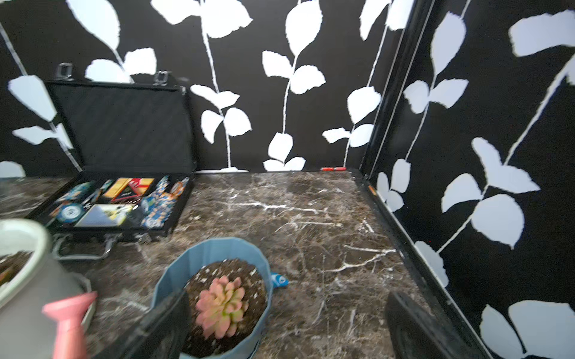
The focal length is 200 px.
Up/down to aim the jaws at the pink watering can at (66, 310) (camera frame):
down
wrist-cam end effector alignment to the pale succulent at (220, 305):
left 0.079 m / down 0.144 m
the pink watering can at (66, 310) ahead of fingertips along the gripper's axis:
0.069 m
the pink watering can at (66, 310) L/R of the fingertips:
left
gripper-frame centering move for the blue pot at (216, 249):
left 0.102 m / down 0.126 m
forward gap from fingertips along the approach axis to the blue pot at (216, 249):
0.163 m
